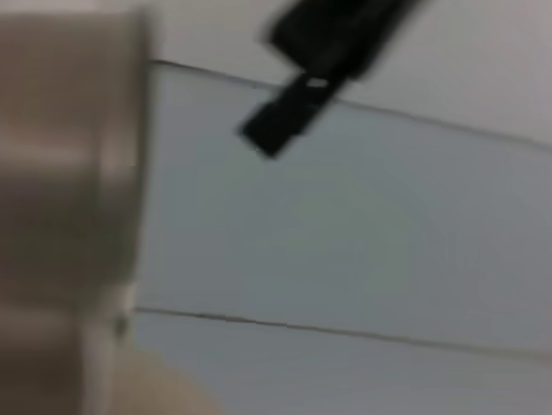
(1) Work out how far the spot at column 464, row 403 is from the camera's viewpoint. Use a full sentence.
Solution: From the look of it, the spot at column 464, row 403 is 54 centimeters from the camera.
(2) Work out how far the spot at column 262, row 406 is from the camera's viewpoint. Use a full sentence.
Solution: From the look of it, the spot at column 262, row 406 is 50 centimeters from the camera.
(3) Work out how far the spot at column 491, row 249 is from the camera's viewpoint. Use a full sentence.
Solution: From the look of it, the spot at column 491, row 249 is 66 centimeters from the camera.
